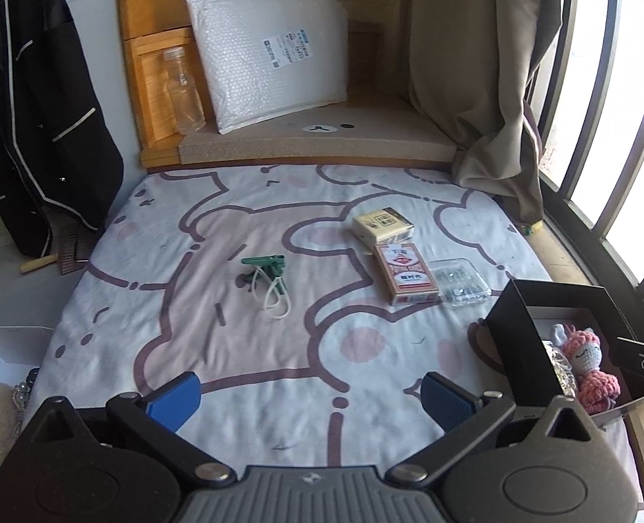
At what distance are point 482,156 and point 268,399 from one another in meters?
0.614

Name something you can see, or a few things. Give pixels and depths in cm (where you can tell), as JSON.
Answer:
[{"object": "red card box", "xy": [405, 273], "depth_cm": 39.4}, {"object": "pink crochet doll", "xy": [590, 369], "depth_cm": 27.9}, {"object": "bubble-wrap mailer", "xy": [267, 56], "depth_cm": 60.4}, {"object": "cartoon-print mattress", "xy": [267, 351], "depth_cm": 32.2}, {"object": "yellow card box", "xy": [383, 223], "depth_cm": 45.3}, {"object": "clear bottle", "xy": [182, 89]}]

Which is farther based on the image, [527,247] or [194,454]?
[527,247]

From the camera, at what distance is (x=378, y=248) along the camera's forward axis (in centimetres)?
42.5

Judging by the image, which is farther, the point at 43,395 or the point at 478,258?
the point at 478,258

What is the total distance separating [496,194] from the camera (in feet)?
2.163

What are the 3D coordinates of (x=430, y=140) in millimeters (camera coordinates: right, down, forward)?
(223, -252, 631)

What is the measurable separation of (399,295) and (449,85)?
23.26 inches

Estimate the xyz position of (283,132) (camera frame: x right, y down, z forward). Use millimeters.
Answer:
(-72, -252, 610)

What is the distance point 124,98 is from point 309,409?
61.8 centimetres

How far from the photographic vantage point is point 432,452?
6.3 centimetres

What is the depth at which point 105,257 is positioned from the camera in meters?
0.421

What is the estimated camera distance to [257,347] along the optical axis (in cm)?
32.3

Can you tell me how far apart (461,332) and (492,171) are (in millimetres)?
409

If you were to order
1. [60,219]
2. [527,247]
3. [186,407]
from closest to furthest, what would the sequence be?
1. [186,407]
2. [527,247]
3. [60,219]

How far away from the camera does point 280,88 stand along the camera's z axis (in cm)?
65.6

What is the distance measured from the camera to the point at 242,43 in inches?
22.01

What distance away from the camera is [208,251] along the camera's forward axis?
42.8 centimetres
